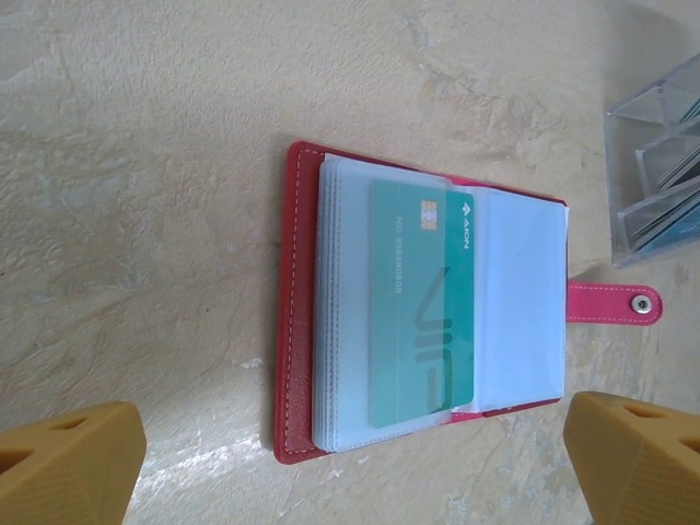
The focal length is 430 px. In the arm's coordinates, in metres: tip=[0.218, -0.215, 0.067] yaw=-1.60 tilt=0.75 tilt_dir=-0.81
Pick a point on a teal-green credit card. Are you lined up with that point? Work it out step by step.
Teal-green credit card: pixel (421, 301)
Where the gripper would land, going straight down: (258, 371)
Gap right in the picture ~ 0.057 m
Gap up in the picture ~ 0.022 m
Picture right, in the arm's axes = (cos(yaw), sin(yaw)) = (cos(-1.60), sin(-1.60)) = (-0.029, -1.000)
Picture up, in the arm's axes = (-sin(yaw), cos(yaw)) = (1.000, -0.029)
Move = gap right * picture right + gap up * picture up = 0.057 * (-0.029, -1.000) + 0.022 * (1.000, -0.029) = (0.020, -0.058) m
New position = tip + move = (0.218, -0.215) + (0.020, -0.058) = (0.238, -0.273) m
Distance to move = sqrt(0.020**2 + (-0.058)**2) = 0.061 m
Lined up (within 0.02 m)? 0.061 >= 0.02, so no
